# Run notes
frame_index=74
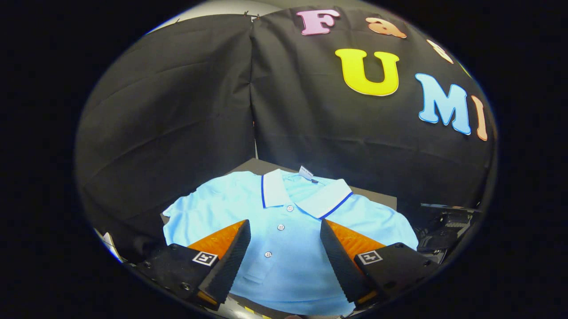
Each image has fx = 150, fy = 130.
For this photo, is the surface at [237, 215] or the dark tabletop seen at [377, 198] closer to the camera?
the surface at [237, 215]
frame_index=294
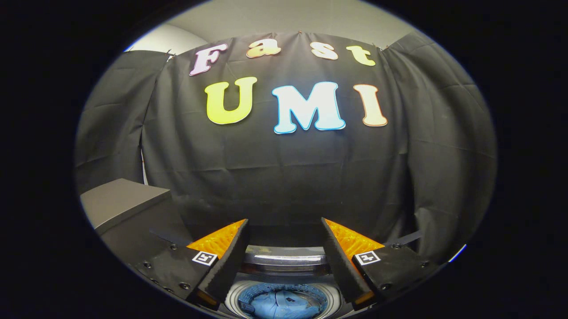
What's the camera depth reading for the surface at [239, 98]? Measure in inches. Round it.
27in
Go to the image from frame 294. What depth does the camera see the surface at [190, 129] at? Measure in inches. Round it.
26in
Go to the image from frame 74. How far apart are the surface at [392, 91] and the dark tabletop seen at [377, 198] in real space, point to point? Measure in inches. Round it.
24in
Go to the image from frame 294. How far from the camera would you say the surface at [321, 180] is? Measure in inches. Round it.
28in
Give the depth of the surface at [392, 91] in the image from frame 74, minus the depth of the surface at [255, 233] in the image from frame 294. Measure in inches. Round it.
-13in
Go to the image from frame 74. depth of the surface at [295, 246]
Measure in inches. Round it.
5in
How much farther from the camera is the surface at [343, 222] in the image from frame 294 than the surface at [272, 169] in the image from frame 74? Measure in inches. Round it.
15in
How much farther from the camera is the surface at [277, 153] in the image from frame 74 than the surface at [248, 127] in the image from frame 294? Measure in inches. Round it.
6in
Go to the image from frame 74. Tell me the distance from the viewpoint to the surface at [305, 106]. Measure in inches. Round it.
27in
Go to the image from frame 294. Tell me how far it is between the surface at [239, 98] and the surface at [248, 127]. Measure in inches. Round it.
8in
